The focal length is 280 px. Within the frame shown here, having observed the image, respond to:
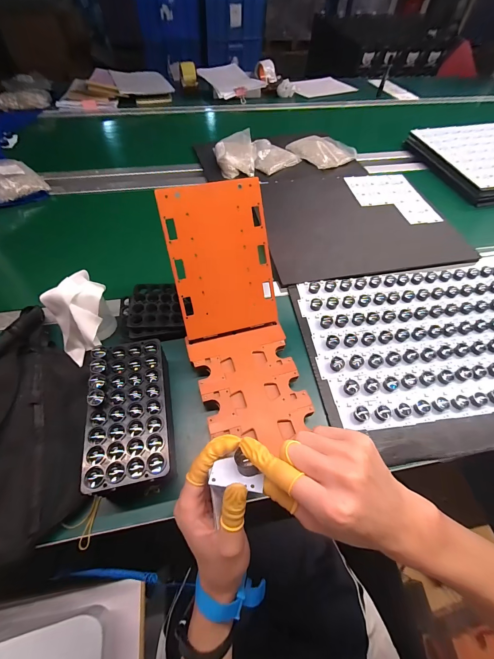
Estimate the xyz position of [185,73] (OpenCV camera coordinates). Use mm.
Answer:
(-252, -1042, 1140)

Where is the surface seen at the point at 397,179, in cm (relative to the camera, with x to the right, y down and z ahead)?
(43.5, -43.6, 83.2)

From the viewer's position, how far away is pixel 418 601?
708mm

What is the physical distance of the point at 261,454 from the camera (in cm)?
23.3

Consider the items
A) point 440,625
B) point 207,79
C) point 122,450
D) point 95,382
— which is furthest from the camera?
point 207,79

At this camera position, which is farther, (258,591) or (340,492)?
(258,591)

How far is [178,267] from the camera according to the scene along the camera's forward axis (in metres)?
0.439

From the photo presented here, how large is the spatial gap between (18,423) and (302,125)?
1.499 meters

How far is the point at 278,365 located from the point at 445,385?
0.946 feet

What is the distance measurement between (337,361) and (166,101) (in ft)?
4.054

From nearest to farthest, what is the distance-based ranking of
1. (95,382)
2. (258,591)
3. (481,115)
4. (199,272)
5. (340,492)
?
(340,492), (258,591), (95,382), (199,272), (481,115)

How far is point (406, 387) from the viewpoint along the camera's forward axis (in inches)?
18.97

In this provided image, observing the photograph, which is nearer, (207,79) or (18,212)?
(18,212)

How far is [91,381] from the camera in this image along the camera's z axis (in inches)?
14.83

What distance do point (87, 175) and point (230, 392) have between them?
0.763 meters

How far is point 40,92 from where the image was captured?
3.202 feet

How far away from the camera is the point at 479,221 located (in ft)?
4.462

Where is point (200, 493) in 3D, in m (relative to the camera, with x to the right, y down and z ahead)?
(-0.042, 0.150, 0.257)

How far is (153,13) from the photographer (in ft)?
5.802

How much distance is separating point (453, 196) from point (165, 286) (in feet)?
3.033

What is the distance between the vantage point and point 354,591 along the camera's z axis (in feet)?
1.445

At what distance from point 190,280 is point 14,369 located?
0.311 m

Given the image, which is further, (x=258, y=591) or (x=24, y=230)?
(x=24, y=230)
